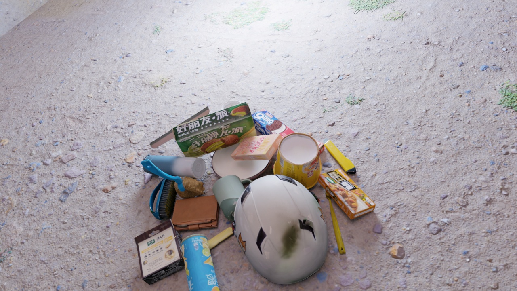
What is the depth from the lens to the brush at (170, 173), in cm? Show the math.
Edge pixels: (141, 164), (205, 167)
Physical span parallel to the image plane ≈ 17.7 cm
Span in pixels = sqrt((205 - 141)^2 + (167 - 164)^2) = 64 px
Focal length ≈ 370 px
Depth = focal length * physical span / span in pixels = 370 * 17.7 / 64 = 102.3 cm
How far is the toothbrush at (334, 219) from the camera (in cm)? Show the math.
Edge pixels: (327, 192), (341, 254)
Physical span parallel to the image plane ≈ 16.4 cm
Span in pixels = sqrt((341 - 327)^2 + (254 - 192)^2) = 64 px
Depth = focal length * physical span / span in pixels = 370 * 16.4 / 64 = 94.8 cm
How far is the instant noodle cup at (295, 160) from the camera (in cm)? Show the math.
Edge pixels: (277, 148), (321, 167)
Physical span parallel to the image plane ≈ 13.2 cm
Span in pixels = sqrt((321 - 277)^2 + (167 - 148)^2) = 48 px
Depth = focal length * physical span / span in pixels = 370 * 13.2 / 48 = 101.8 cm
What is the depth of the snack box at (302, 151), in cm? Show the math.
Edge pixels: (278, 148), (322, 148)
Physical span parallel to the image plane ≈ 13.3 cm
Span in pixels = 322 - 278 = 44 px
Depth = focal length * physical span / span in pixels = 370 * 13.3 / 44 = 111.8 cm
